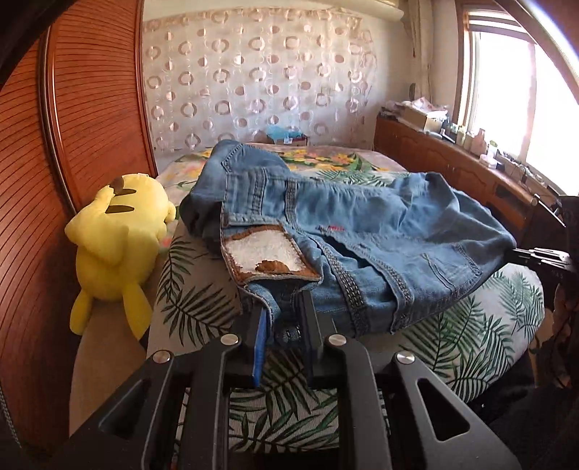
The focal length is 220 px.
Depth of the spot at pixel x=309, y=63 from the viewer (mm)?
approximately 1419 mm
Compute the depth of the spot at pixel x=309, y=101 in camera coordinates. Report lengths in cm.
approximately 165 cm
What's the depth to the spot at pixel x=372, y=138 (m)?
approximately 1.92 m
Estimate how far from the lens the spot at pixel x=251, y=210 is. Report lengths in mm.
approximately 192 mm
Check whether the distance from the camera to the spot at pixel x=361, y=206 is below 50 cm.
yes
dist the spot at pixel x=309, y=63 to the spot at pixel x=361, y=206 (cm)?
approximately 188 cm
